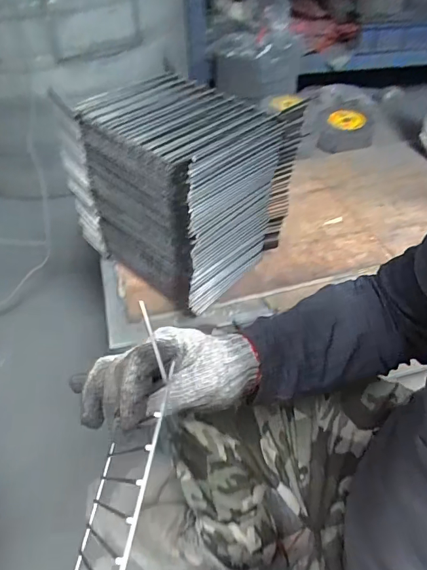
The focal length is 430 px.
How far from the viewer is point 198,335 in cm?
38.9

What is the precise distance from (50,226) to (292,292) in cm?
135.6

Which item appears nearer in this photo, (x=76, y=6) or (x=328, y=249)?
(x=328, y=249)

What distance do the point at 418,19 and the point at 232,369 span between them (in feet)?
8.227

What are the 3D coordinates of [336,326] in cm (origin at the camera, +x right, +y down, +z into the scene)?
(12.9, 4.4, 45.0)

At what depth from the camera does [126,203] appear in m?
0.635

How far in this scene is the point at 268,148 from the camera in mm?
602

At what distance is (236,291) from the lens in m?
0.741

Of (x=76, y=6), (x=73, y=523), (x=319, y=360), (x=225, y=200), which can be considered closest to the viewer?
(x=319, y=360)

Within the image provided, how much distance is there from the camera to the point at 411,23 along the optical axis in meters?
2.172

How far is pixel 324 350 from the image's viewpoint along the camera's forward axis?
45.0 cm

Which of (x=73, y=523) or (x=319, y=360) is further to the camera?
(x=73, y=523)

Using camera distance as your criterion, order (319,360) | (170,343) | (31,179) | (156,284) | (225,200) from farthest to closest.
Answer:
(31,179), (156,284), (225,200), (319,360), (170,343)

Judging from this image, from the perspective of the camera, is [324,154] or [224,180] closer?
[224,180]

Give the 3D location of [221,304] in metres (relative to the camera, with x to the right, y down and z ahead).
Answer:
(0.014, 0.034, 0.732)

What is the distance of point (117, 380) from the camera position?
13.88 inches

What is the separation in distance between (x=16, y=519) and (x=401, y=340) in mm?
890

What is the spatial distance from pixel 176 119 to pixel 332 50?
1991 mm

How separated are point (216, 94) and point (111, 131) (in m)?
0.171

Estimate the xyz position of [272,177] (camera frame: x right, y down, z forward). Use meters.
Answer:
(0.090, -0.165, 0.657)

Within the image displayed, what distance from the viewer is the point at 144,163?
550 millimetres

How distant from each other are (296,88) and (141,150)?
1.748 m

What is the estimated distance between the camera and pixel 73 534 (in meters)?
0.949
